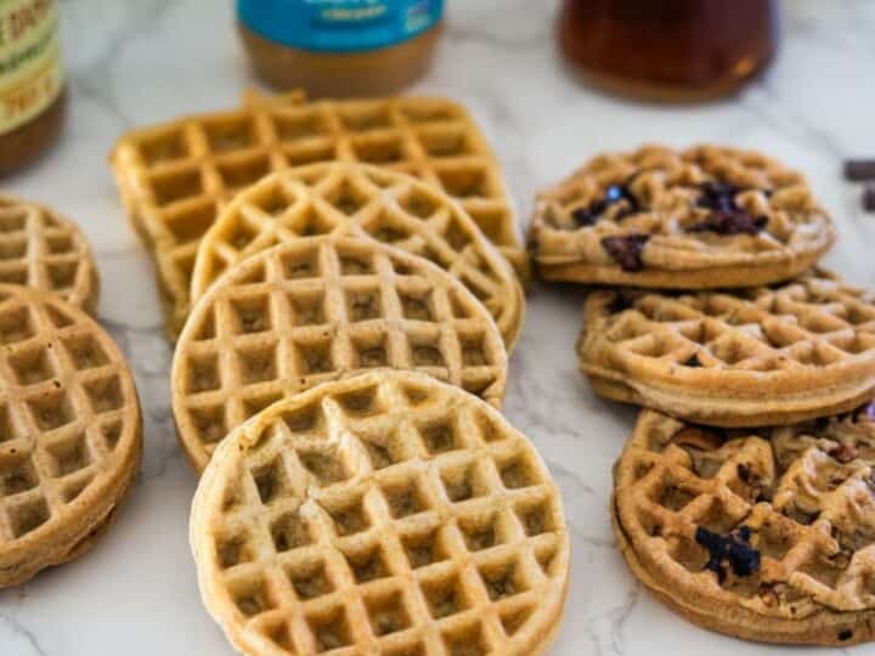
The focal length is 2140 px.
The square waffle at 286,139 lies at roughly 71.9 cm from the camera.
From where the picture was taken, the chocolate chunk at 730,222 is about 65.9 cm away.
From where the picture was taken, the point at 596,479 is about 63.1 cm away.
The vector from the point at 596,479 to the chocolate chunk at 730,222 has a length of 9.3 cm.
The actual distance between the square waffle at 286,139 and the point at 643,504 is close to 19.7 cm.
The camera depth at the point at 643,504 is 59.9 cm.
